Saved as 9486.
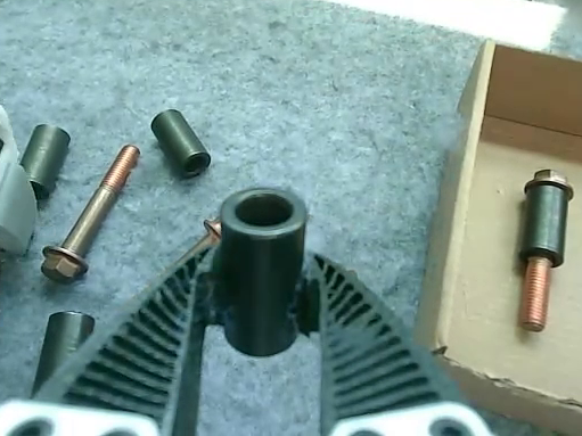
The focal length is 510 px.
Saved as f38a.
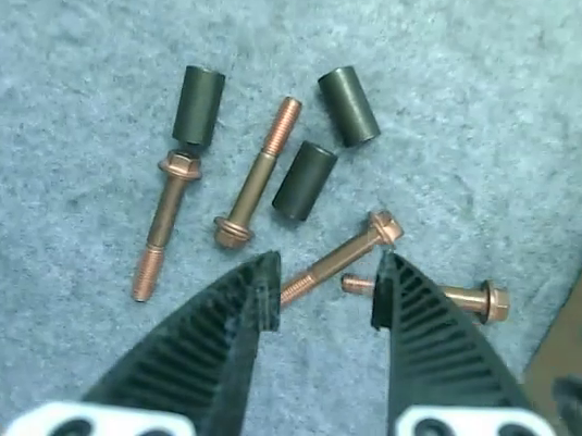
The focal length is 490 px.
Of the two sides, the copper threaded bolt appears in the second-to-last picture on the left.
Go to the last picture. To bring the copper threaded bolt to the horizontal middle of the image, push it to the right.
